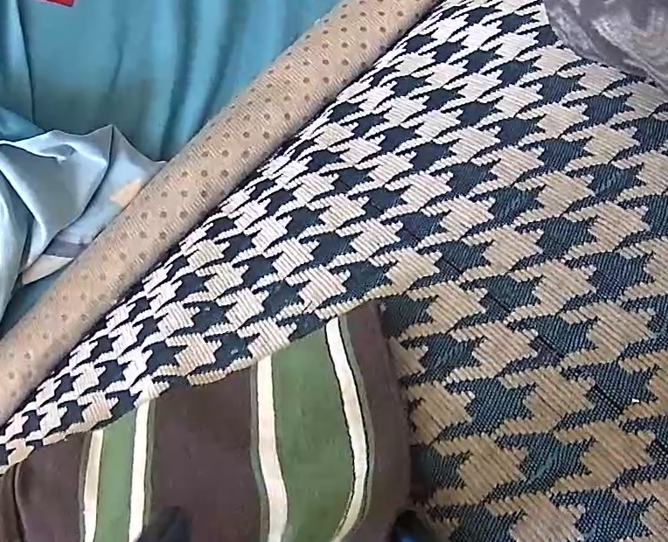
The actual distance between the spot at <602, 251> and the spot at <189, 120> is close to 21.1cm.
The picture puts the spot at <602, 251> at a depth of 17.1cm.
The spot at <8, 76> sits 27.6cm from the camera.
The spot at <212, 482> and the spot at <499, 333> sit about 9.4cm from each other.
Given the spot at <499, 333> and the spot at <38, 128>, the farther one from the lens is the spot at <38, 128>.
